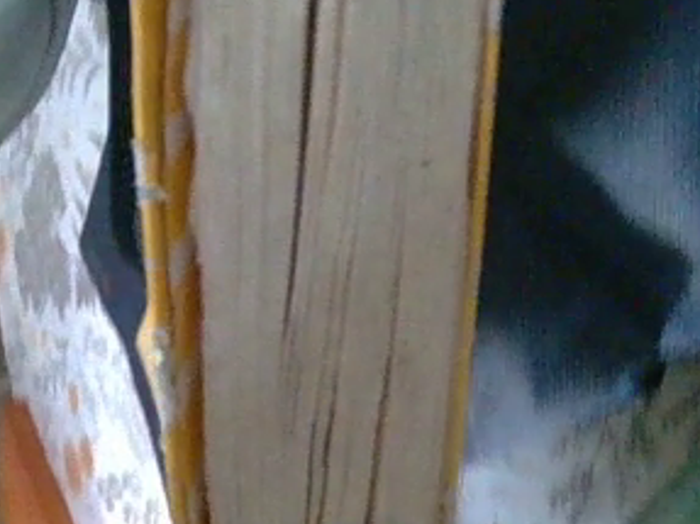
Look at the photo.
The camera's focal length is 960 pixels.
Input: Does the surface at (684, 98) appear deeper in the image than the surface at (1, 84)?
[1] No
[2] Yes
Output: 1
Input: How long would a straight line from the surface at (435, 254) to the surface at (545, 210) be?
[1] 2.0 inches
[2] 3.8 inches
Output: 2
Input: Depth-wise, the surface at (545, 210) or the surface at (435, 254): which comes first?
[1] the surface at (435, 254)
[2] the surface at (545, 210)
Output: 1
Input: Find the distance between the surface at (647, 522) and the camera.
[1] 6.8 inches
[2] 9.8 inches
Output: 1
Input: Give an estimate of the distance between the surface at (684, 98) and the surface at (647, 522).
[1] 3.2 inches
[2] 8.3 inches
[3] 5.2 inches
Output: 1
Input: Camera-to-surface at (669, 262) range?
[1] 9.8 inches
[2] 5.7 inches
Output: 2
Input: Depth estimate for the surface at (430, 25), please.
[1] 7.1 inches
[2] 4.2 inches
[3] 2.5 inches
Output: 3
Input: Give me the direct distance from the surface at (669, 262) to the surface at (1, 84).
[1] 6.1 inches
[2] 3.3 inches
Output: 1
